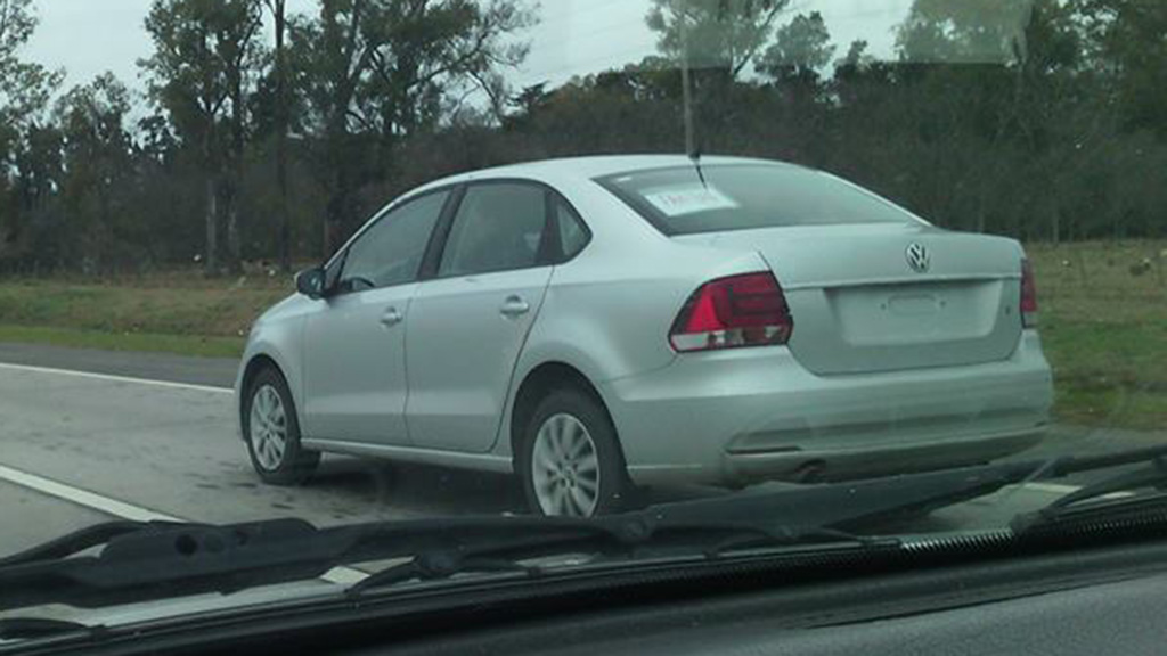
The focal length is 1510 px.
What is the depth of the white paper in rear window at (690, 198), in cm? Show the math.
Edge pixels: (642, 193), (738, 206)
Actual size ≈ 40.9 cm
Apparent size = √((738 − 642)² + (206 − 193)²) = 97 px
Depth = focal length × actual size / apparent size = 1510 × 40.9 / 97 = 636.7 cm
